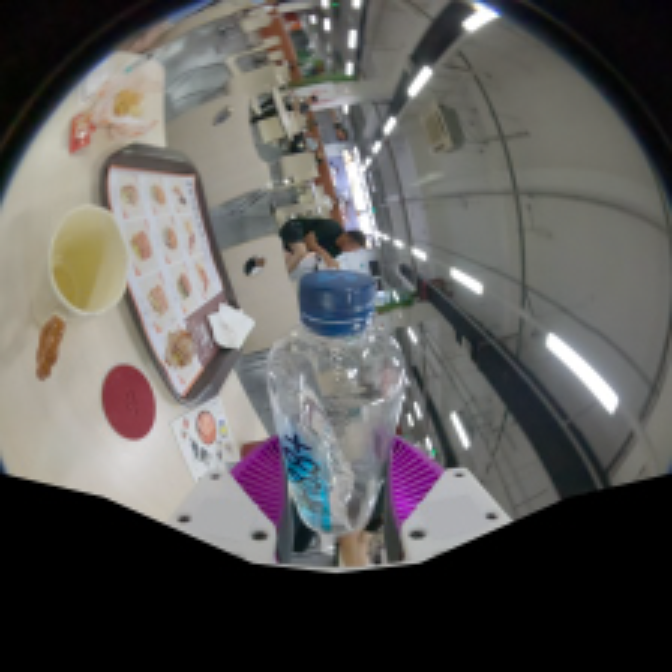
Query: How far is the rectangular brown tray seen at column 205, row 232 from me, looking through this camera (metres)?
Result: approx. 0.462 m
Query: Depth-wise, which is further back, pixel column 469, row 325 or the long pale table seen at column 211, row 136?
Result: pixel column 469, row 325
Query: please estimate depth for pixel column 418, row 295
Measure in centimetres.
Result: approx. 722.6 cm
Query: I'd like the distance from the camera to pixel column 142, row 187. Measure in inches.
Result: approx. 10.4 in
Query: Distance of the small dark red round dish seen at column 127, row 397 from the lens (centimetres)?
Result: approx. 22.5 cm
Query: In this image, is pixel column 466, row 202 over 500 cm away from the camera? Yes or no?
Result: no
